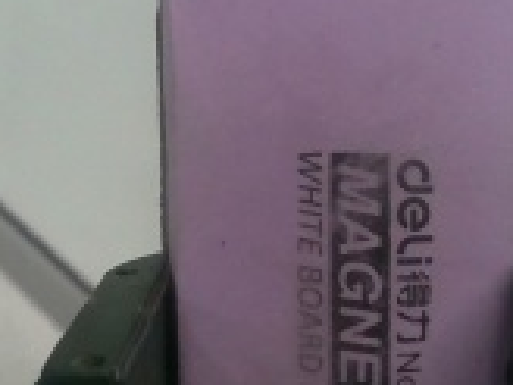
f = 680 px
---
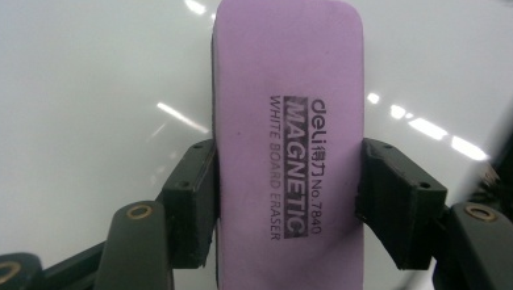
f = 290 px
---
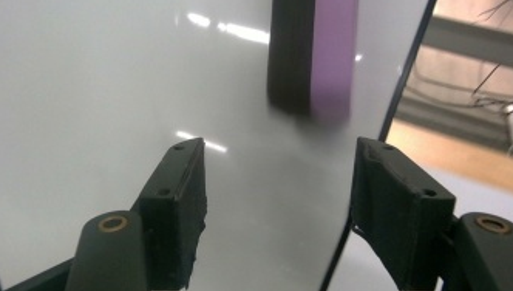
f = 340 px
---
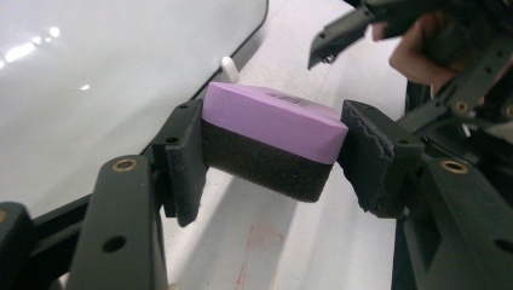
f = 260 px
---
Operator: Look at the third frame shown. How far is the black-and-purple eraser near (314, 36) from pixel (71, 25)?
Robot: approx. 0.149m
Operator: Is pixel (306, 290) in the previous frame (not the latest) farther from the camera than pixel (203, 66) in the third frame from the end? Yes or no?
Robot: yes
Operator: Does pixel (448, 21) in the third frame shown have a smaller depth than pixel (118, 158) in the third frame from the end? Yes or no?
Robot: no
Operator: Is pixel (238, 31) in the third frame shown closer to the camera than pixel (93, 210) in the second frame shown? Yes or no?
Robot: no
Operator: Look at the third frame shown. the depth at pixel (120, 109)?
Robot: approx. 0.188m
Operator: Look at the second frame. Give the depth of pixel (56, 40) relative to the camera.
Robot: approx. 0.144m
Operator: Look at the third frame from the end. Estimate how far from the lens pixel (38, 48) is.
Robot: approx. 0.145m
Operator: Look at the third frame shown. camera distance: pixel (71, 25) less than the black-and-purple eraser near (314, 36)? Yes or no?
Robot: no
